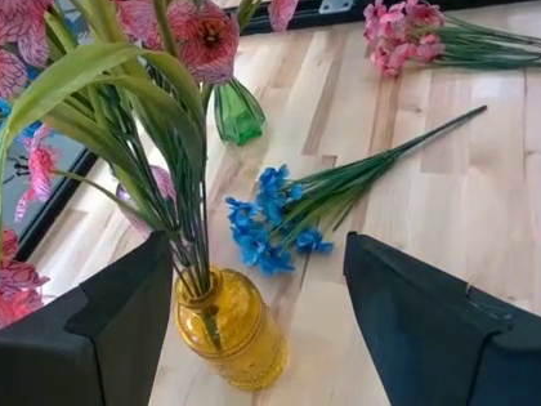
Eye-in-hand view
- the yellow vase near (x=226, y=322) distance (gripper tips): 192 millimeters.
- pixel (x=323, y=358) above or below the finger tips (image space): Below.
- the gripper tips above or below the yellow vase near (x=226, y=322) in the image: Above.
